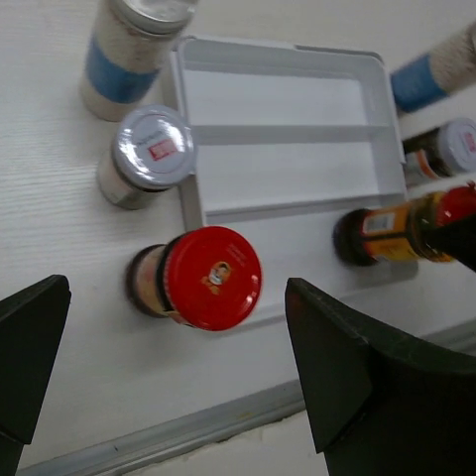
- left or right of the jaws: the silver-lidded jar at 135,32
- left
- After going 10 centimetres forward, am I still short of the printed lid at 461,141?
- yes
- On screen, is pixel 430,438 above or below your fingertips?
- below
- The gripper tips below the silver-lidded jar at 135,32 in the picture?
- yes
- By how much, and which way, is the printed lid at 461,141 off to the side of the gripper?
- 29.3 centimetres right
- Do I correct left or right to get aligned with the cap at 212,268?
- right
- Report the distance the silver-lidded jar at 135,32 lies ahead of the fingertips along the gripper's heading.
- 17.1 centimetres
